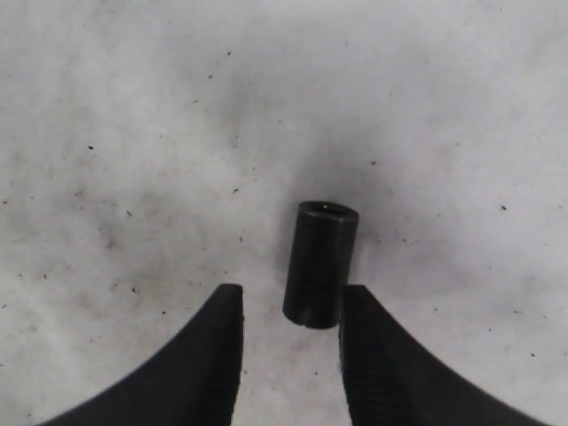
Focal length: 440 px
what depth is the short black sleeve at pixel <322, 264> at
Its depth is about 12 centimeters.
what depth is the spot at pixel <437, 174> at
Its depth is about 12 centimeters.
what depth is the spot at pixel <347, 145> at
Its depth is about 13 centimeters.
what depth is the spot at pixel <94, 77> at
Its depth is about 15 centimeters.
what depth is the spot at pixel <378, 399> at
Its depth is about 8 centimeters.
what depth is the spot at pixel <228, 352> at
Its depth is about 10 centimeters.
